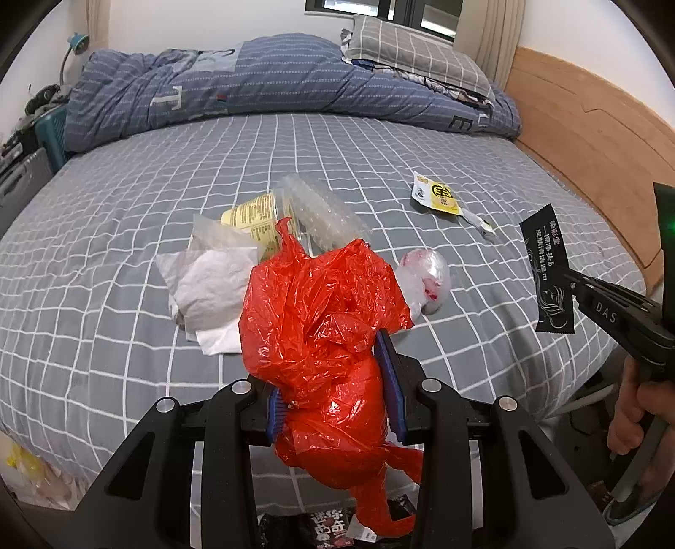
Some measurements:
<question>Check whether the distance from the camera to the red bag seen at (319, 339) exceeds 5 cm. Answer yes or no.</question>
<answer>yes</answer>
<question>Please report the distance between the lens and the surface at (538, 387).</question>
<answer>approx. 20.5 cm</answer>
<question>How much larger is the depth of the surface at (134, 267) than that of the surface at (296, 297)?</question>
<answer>approx. 14.1 cm</answer>
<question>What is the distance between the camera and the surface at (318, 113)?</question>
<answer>approx. 77.1 cm</answer>
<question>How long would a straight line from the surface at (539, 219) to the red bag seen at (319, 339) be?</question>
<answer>approx. 23.4 cm</answer>
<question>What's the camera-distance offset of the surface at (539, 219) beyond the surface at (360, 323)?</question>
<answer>approx. 7.7 cm</answer>
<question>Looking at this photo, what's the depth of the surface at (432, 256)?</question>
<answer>approx. 24.0 cm</answer>
